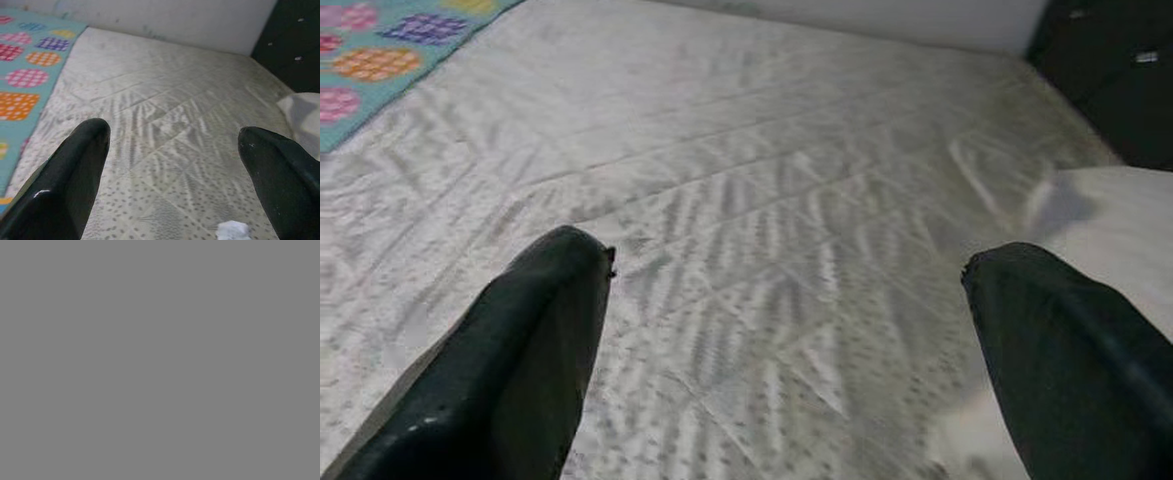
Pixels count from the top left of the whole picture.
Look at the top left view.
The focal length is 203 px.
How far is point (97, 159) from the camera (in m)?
0.086
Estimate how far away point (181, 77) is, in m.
0.986
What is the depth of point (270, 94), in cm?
109.7
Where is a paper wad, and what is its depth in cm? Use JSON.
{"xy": [232, 230], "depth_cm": 40.9}
